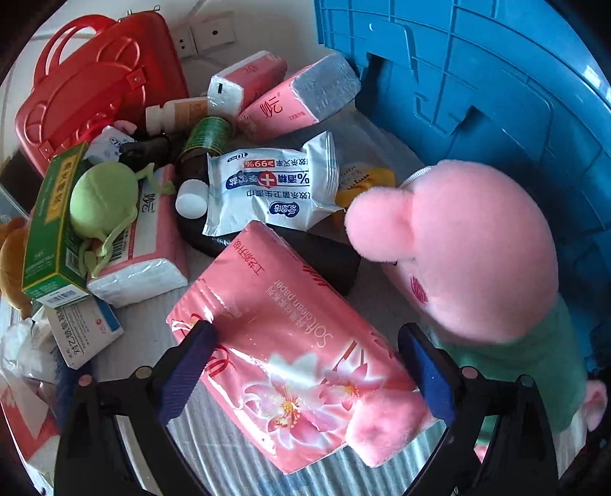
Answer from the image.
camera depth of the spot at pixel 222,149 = 19.3 centimeters
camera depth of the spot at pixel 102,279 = 12.7 centimeters
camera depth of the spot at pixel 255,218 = 15.3 centimeters
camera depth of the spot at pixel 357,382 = 8.4 centimeters
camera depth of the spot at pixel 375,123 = 26.9 centimeters
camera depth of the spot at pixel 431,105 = 13.6 centimeters
